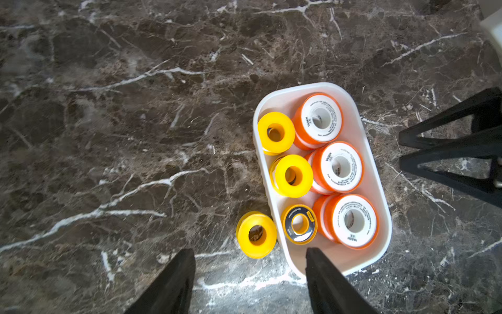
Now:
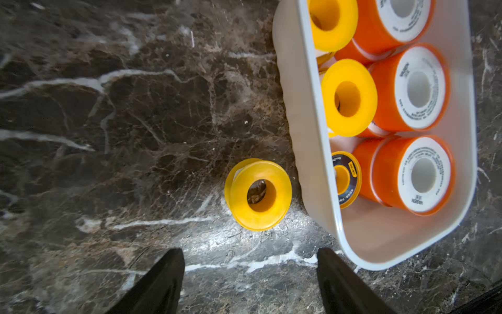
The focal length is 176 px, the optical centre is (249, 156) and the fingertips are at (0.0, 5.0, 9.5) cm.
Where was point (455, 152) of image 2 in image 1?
[374, 204]
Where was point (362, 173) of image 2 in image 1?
[317, 219]
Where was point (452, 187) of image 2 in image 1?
[378, 228]
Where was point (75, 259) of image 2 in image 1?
[156, 279]
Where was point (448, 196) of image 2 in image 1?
[376, 235]
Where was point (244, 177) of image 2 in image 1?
[246, 224]
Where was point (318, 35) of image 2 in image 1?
[273, 146]
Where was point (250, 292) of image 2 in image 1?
[258, 305]
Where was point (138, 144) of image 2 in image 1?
[188, 210]
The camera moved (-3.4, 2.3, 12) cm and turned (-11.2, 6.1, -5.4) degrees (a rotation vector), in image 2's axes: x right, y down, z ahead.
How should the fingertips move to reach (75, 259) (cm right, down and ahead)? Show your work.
In image 1: (156, 279)
Lens distortion: small
Without the rotation = (156, 279) rotated by (11.2, -6.1, 5.4) degrees = (133, 230)
Parallax in x = 133 − 75 = 58 px
Pixels from centre = 133 − 249 = -116 px
Depth = (focal length × move right − pixels from centre × move ahead) ÷ parallax = (176 × (-3.4) − (-116) × 12) ÷ 58 = (-598.4 − (-1392)) ÷ 58 = 793.6 ÷ 58 = 13.7 cm
Right of the camera ≈ -13.5 cm
Down from the camera ≈ 7.6 cm
Offset = (right, down, depth) − fingertips = (-13.5, 7.6, 13.7) − (0.0, 5.0, 9.5) = (-13.5, 2.6, 4.2) cm
Between the fingers? no
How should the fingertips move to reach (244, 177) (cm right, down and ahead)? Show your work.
In image 1: (246, 224)
Lens distortion: small, but non-square pixels can throw off triangulation
Depth ≈ 14.3 cm
Right of the camera = (x − centre x) × depth ÷ focal length = (244 − 249) × 14.3 ÷ 176 = -0.4 cm
Down from the camera = (y − centre y) × depth ÷ focal length = (177 − 156) × 14.3 ÷ 176 = 1.7 cm
Offset = (right, down, depth) − fingertips = (-0.4, 1.7, 14.3) − (0.0, 5.0, 9.5) = (-0.4, -3.3, 4.8) cm
Between the fingers? no
